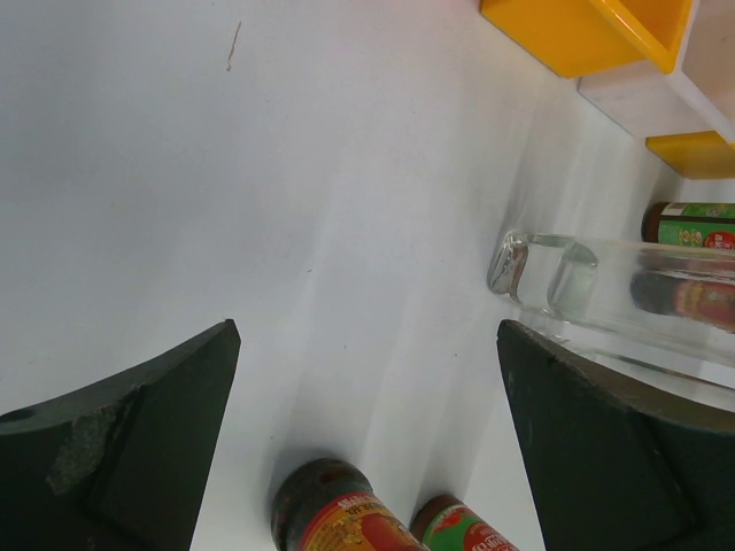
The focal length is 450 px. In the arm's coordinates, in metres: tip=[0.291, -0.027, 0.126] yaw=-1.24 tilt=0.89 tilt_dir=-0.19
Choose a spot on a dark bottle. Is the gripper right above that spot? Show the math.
Dark bottle: pixel (327, 510)
Where the gripper would land: (258, 287)
Gap right in the image ≈ 0.020 m
Gap up in the image ≈ -0.120 m
Image right, in the arm's axes = (cos(yaw), sin(yaw)) = (cos(-1.24), sin(-1.24)) = (0.325, -0.946)
Image up, in the arm's axes = (-sin(yaw), cos(yaw)) = (0.946, 0.325)
Move = gap right × image right + gap up × image up = 0.020 × (0.325, -0.946) + (-0.120) × (0.946, 0.325) = (-0.107, -0.058) m
Goal = tip + move = (0.291, -0.027) + (-0.107, -0.058) = (0.184, -0.085) m
Length of the move = √((-0.107)² + (-0.058)²) = 0.122 m
Lined up (within 0.02 m)? 0.122 ≥ 0.02, so no
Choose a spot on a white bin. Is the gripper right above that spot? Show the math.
White bin: pixel (690, 100)
Where the gripper would land: (258, 287)
Gap right in the image ≈ 0.302 m
Gap up in the image ≈ 0.120 m
Image right, in the arm's axes = (cos(yaw), sin(yaw)) = (cos(-1.24), sin(-1.24)) = (0.325, -0.946)
Image up, in the arm's axes = (-sin(yaw), cos(yaw)) = (0.946, 0.325)
Move = gap right × image right + gap up × image up = 0.302 × (0.325, -0.946) + 0.120 × (0.946, 0.325) = (0.212, -0.247) m
Goal = tip + move = (0.291, -0.027) + (0.212, -0.247) = (0.503, -0.274) m
Length of the move = √(0.212² + (-0.247)²) = 0.326 m
Lined up (within 0.02 m)? 0.326 ≥ 0.02, so no
